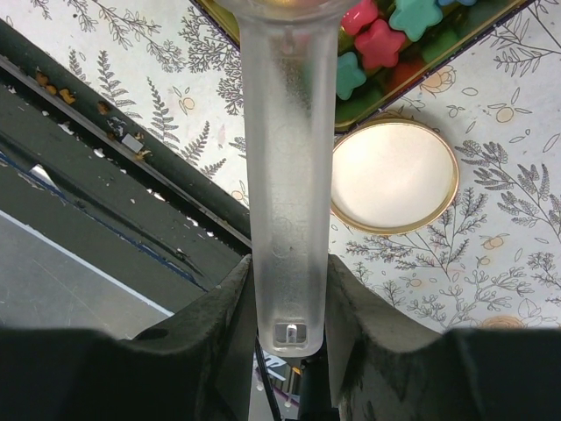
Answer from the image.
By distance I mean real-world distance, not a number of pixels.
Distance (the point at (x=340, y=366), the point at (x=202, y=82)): 7.6 in.
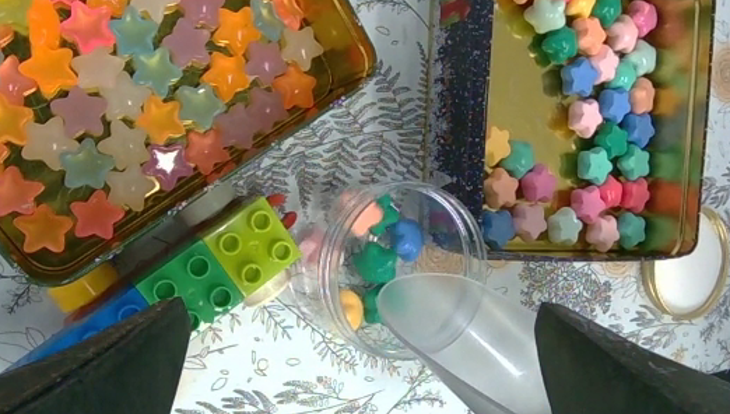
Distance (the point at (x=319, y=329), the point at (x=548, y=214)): 6.5 in.
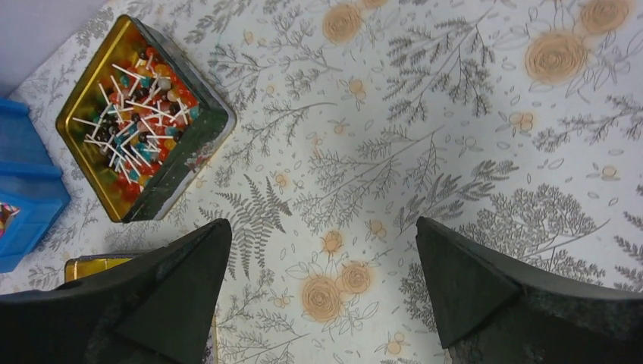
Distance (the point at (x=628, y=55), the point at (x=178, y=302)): 12.5 in.
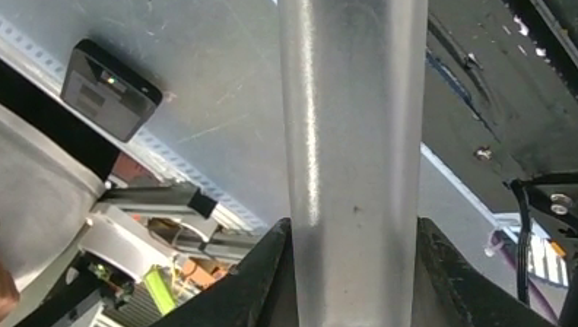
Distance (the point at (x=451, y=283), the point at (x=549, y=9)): 9.1 in.
